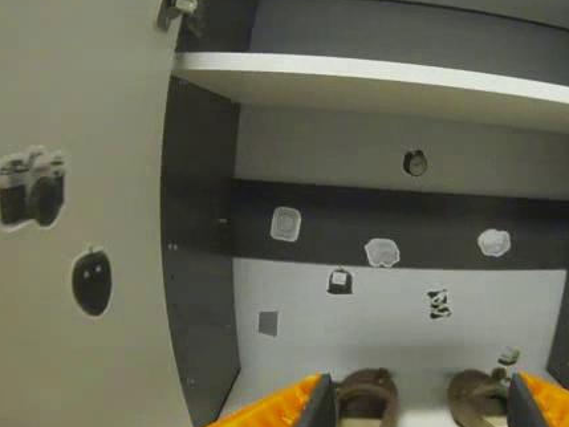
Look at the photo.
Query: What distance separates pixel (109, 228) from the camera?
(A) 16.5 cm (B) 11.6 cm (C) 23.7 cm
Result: (C)
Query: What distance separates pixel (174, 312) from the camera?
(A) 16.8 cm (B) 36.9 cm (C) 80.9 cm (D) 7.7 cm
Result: (B)
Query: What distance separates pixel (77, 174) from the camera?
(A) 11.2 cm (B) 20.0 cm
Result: (B)
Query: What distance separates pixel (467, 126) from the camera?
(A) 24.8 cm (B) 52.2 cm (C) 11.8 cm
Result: (B)
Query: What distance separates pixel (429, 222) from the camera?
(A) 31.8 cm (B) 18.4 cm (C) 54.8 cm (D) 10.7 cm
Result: (C)
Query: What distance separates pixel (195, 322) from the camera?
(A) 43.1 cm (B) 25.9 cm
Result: (A)
